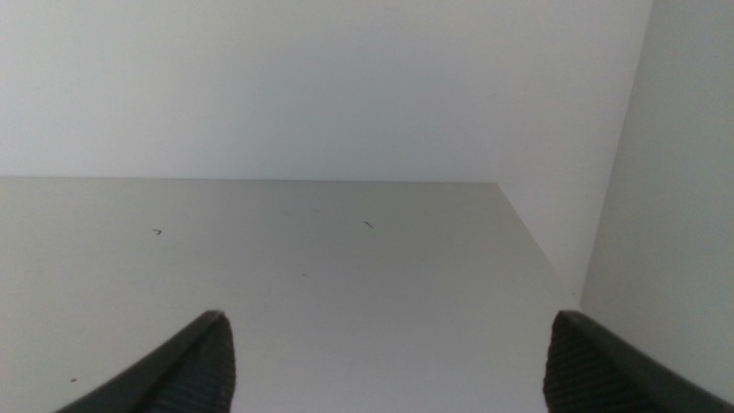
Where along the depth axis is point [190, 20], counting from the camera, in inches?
23.1 inches

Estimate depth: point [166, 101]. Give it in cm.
62.8 centimeters

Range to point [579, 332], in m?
0.103 meters

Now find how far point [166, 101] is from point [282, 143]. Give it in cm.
14.5 centimeters

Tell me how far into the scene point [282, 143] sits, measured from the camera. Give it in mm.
659 millimeters

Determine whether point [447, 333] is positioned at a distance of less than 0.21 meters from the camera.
No

